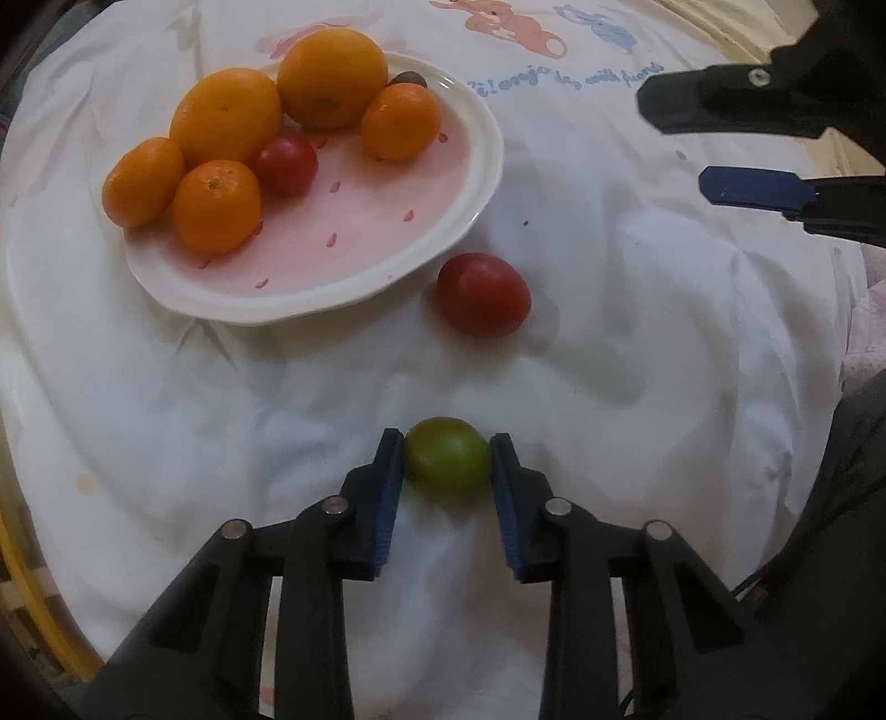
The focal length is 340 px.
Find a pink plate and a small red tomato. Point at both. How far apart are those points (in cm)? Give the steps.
Pink plate: at (370, 221), depth ≈ 14.8 cm
Small red tomato: at (484, 298), depth ≈ 12.6 cm
Difference in the image plane ≈ 6.5 cm
Depth difference = 14.8 - 12.6 = 2.2 cm
Total distance = sqrt(difference in the image plane^2 + depth difference^2) = sqrt(6.5^2 + 2.2^2) = 6.9 cm
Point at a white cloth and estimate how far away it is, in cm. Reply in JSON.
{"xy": [669, 378], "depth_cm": 13.5}
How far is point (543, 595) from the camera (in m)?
0.11
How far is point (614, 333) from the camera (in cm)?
14.4
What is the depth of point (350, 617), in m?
0.10
